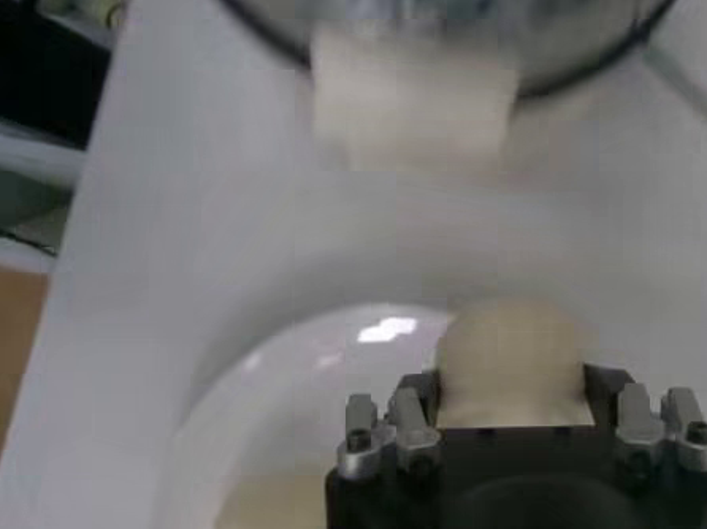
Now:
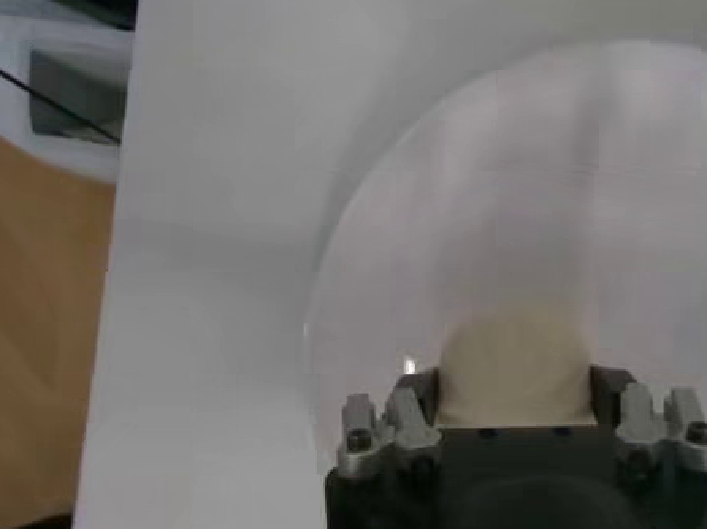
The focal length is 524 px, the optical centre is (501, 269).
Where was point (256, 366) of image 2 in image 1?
[117, 514]
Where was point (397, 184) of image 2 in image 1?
[233, 392]
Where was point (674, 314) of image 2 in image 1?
hidden
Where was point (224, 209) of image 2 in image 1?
[108, 394]
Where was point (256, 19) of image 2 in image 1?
[149, 258]
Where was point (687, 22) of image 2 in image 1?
[456, 278]
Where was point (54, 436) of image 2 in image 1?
out of view
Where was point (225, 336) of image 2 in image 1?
[96, 490]
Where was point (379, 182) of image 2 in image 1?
[220, 391]
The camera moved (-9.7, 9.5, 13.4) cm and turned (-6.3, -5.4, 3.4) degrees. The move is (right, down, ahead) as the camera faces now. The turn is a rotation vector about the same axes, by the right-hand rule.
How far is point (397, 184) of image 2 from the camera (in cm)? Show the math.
Match in image 1: (233, 392)
Lens distortion: small
With the camera's turn undone = (233, 392) rotated by (6.3, 5.4, -3.4) degrees = (303, 342)
Parallax in y = 342 - 184 = 158 px
Pixels from centre = 342 - 269 = 73 px
Depth = (focal length * move down - pixels from centre * move ahead) / parallax = (524 * 9.5 - 73 * 13.4) / 158 = (4978 - 978.2) / 158 = 3999.8 / 158 = 25.3 cm
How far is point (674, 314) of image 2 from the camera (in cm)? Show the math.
Match in image 1: hidden, so can't triangulate
Depth ≈ 27.3 cm
